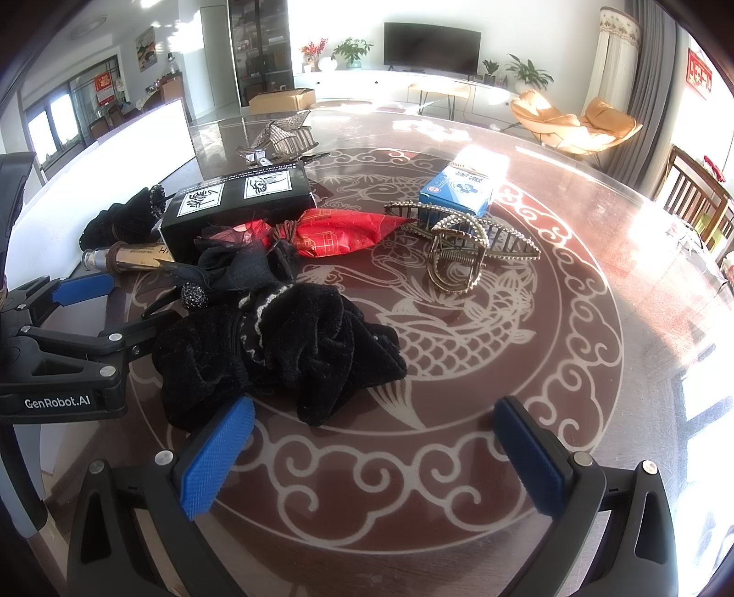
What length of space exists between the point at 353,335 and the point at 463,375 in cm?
5.3

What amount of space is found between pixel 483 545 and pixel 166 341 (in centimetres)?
14.3

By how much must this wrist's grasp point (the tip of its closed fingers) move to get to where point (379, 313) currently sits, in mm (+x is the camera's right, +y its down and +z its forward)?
(2, -37, 11)

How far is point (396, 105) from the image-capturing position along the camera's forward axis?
2.041 meters

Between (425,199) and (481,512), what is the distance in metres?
0.174

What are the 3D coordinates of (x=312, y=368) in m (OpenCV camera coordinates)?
(-0.021, 0.019, 0.097)

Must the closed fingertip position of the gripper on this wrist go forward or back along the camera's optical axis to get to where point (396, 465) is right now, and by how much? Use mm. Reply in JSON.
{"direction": "back", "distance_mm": 32}

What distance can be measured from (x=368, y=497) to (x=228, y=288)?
97 mm

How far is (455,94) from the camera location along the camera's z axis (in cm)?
167.7

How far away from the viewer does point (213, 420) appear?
0.078 meters

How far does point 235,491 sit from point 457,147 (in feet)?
1.336

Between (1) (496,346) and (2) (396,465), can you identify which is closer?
(2) (396,465)

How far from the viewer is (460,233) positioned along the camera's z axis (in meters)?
0.138

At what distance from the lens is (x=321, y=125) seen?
0.370 metres

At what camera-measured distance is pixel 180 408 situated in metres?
0.083

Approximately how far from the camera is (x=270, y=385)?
107 mm

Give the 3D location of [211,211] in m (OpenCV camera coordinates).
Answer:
(-0.091, -0.059, 0.133)

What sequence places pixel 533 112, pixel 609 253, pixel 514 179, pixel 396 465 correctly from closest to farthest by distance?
1. pixel 396 465
2. pixel 609 253
3. pixel 514 179
4. pixel 533 112

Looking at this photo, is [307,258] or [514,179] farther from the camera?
[514,179]

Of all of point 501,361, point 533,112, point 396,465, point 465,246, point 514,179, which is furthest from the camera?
point 533,112

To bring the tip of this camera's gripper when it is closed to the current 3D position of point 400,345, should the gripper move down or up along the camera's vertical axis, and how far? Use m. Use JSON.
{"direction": "up", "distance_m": 0.022}

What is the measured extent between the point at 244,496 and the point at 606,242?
320 mm

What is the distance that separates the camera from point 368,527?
0.082m

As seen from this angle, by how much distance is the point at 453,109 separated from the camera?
187.2 cm

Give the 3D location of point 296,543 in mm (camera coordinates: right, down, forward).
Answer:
(-28, 85, 77)

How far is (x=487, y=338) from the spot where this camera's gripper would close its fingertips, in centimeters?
6.1

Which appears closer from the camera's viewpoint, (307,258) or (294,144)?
(307,258)
